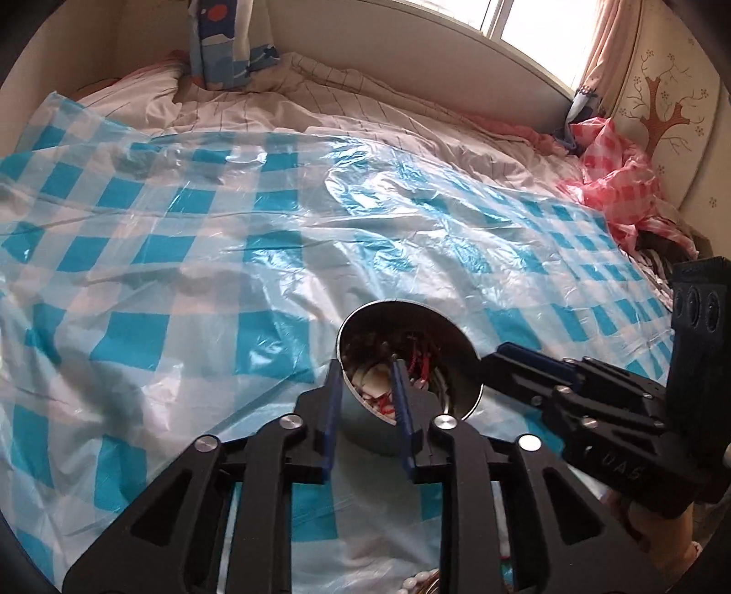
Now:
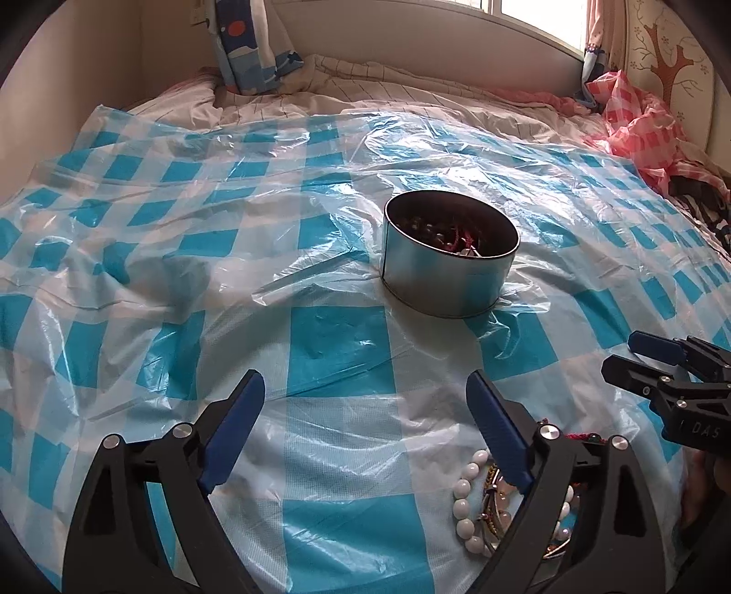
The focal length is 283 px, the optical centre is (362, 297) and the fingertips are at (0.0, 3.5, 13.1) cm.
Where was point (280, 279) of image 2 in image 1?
[218, 425]
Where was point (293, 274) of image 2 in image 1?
[231, 416]
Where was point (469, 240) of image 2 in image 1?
[427, 355]
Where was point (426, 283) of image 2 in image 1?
[370, 437]
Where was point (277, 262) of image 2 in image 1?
[212, 392]
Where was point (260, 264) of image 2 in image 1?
[195, 392]
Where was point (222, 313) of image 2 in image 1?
[164, 463]
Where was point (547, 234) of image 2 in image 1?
[508, 336]
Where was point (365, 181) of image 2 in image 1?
[318, 250]
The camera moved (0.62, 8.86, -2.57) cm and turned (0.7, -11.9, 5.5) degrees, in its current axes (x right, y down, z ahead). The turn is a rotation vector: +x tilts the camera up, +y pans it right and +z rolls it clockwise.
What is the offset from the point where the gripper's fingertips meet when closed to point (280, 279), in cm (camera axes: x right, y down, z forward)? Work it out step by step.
In image 1: (218, 425)
Lens distortion: too large to triangulate
Depth by eye ≈ 17.0 cm
Right of the camera ≈ -5.1 cm
Down from the camera ≈ -1.1 cm
Offset = (right, down, depth) - fingertips = (-5.1, -1.1, 17.0) - (0.0, 3.5, 13.1) = (-5.1, -4.6, 3.9) cm
Would the fingertips close on that exact spot? no
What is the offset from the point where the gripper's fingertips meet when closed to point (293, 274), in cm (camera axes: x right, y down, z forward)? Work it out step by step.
In image 1: (231, 416)
Lens distortion: too large to triangulate
Depth by eye ≈ 17.6 cm
Right of the camera = (x - centre x) · depth / focal length = (293 - 362) · 17.6 / 283 = -4.3 cm
Down from the camera = (y - centre y) · depth / focal length = (274 - 297) · 17.6 / 283 = -1.4 cm
Offset = (right, down, depth) - fingertips = (-4.3, -1.4, 17.6) - (0.0, 3.5, 13.1) = (-4.3, -4.9, 4.5) cm
Would the fingertips close on that exact spot? no
